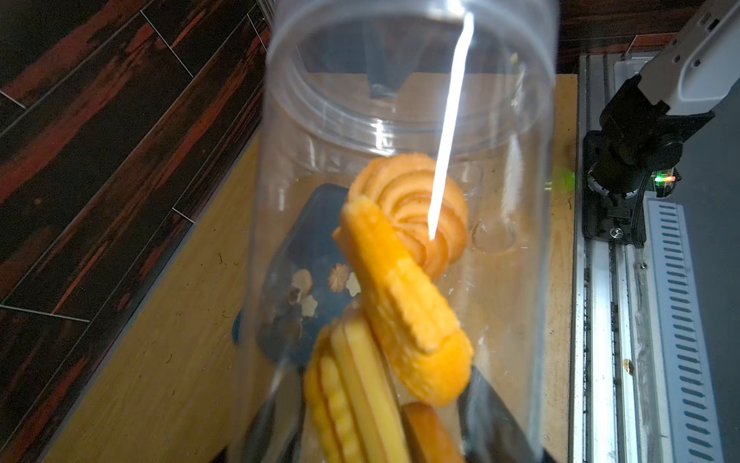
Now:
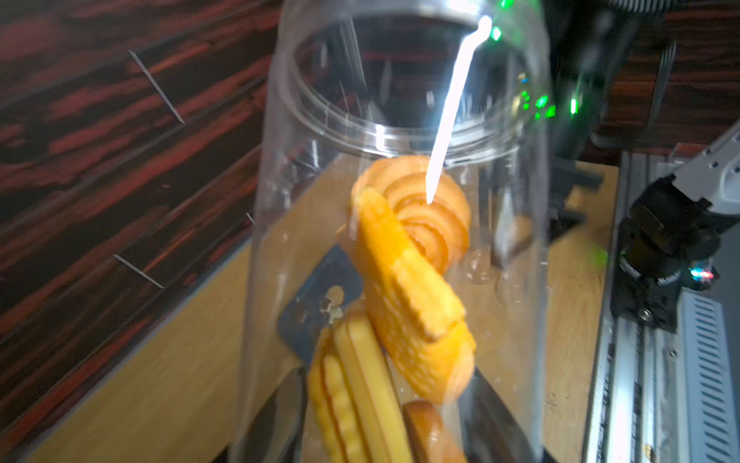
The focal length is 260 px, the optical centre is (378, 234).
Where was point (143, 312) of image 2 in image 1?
[75, 355]
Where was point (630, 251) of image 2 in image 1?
[598, 168]
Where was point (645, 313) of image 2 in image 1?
[616, 231]
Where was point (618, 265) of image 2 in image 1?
[586, 185]
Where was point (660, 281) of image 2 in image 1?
[628, 195]
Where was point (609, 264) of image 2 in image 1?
[577, 185]
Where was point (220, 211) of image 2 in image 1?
[136, 213]
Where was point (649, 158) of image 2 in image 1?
[607, 58]
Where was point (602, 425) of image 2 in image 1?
[585, 350]
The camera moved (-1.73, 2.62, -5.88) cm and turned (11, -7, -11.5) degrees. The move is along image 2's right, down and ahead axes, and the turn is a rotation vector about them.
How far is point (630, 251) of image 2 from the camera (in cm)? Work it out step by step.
In image 1: (598, 168)
Lens distortion: small
Without the rotation = (598, 168) rotated by (-11, 7, 11.5) degrees = (660, 267)
Parallax in x = 660 − 630 = 30 px
Pixels from centre = 660 − 378 = 282 px
Depth = (focal length × move right − pixels from centre × move ahead) ÷ parallax = (260 × (-1.73) − 282 × (-5.88)) ÷ 30 = (-449.8 − (-1658.16)) ÷ 30 = 1208.36 ÷ 30 = 40.3 cm
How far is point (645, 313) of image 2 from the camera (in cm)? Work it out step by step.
In image 1: (616, 231)
Lens distortion: small
Without the rotation = (616, 231) rotated by (-11, 7, 11.5) degrees = (682, 344)
Parallax in x = 682 − 645 = 37 px
Pixels from centre = 682 − 378 = 304 px
Depth = (focal length × move right − pixels from centre × move ahead) ÷ parallax = (260 × (-1.73) − 304 × (-5.88)) ÷ 37 = (-449.8 − (-1787.52)) ÷ 37 = 1337.72 ÷ 37 = 36.2 cm
